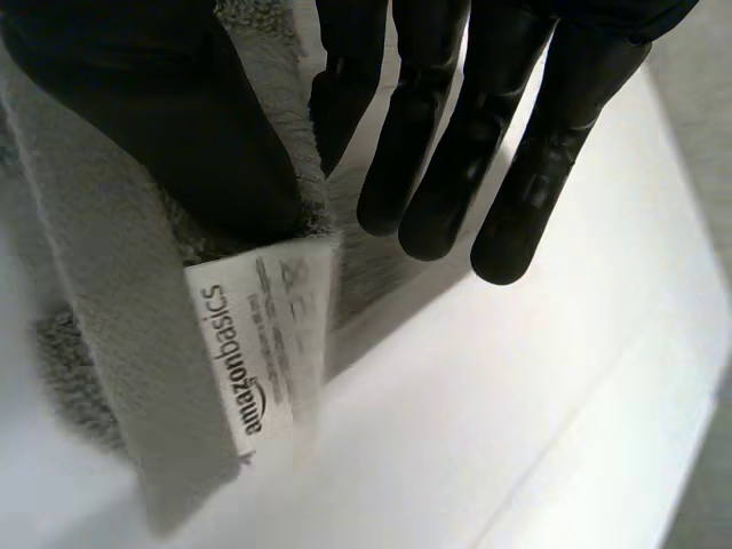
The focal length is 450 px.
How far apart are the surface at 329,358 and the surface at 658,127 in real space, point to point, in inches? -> 19.3
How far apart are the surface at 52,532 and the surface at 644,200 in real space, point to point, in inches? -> 18.5
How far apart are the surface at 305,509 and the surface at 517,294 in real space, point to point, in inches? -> 6.5
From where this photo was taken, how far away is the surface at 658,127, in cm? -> 48.4
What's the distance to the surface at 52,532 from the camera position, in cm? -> 12.2
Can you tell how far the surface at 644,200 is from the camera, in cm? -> 41.1
